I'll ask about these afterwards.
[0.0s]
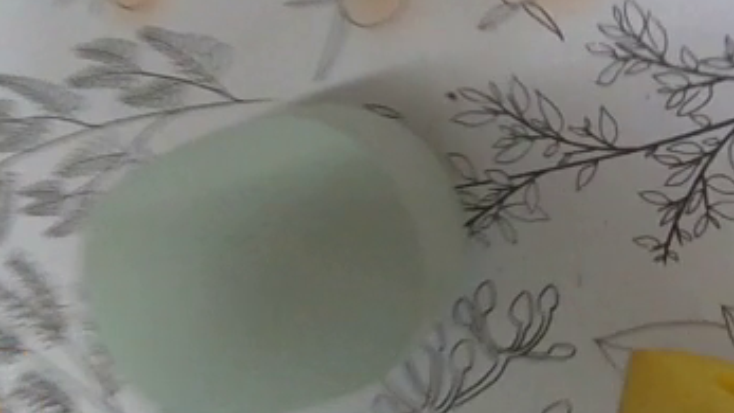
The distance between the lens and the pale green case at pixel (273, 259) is 112 mm.
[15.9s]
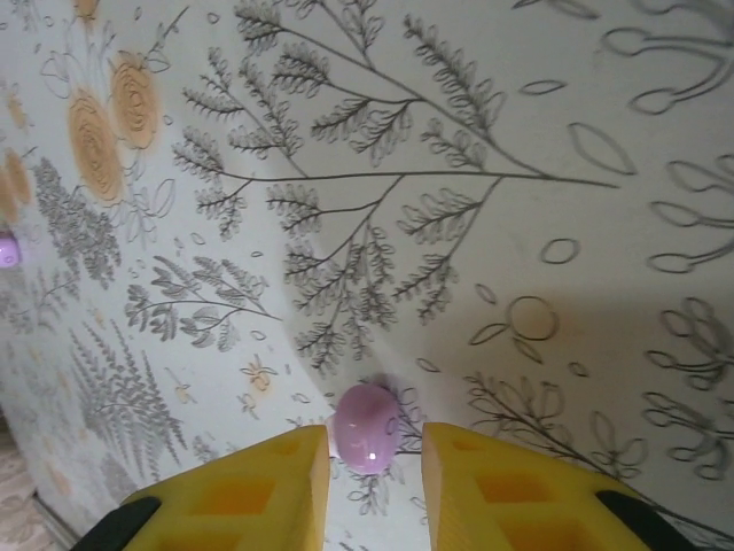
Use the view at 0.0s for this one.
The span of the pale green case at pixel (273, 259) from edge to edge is 41 mm.
